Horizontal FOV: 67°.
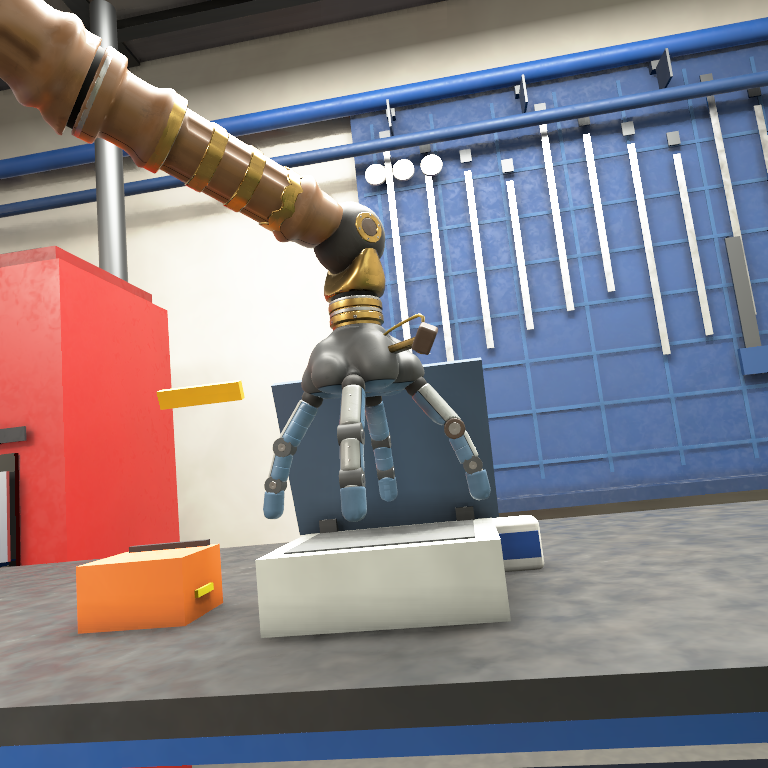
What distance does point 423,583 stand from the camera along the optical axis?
590 mm

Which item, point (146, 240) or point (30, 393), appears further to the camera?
point (146, 240)

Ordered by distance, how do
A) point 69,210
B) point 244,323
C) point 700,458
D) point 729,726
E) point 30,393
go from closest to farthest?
1. point 729,726
2. point 30,393
3. point 700,458
4. point 244,323
5. point 69,210

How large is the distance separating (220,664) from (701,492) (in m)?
2.179

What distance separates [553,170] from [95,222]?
2.301 metres

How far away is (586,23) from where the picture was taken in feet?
9.010

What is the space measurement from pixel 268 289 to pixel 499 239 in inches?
44.19

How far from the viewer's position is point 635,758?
1846mm

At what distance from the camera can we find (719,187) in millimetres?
2494

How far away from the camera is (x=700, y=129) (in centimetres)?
254.2

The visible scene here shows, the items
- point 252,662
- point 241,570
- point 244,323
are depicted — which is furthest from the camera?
point 244,323

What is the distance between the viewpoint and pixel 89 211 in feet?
9.844

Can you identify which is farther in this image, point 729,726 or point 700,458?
point 700,458

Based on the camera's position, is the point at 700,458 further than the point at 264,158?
Yes

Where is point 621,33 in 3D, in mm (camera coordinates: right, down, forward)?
(1121, -1654, 2717)

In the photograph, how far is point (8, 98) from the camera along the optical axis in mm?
3155

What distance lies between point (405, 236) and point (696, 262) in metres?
1.260

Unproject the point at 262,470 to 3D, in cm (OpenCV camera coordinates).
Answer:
(-57.1, 40.7, 270.6)

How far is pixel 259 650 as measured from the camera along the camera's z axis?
22.19 inches

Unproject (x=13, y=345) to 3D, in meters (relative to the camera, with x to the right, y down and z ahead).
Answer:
(-1.068, -0.111, 1.659)

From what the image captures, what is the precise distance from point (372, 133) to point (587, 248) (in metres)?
1.145

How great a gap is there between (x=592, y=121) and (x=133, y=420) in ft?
7.620

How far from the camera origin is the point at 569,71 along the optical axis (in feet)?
8.565
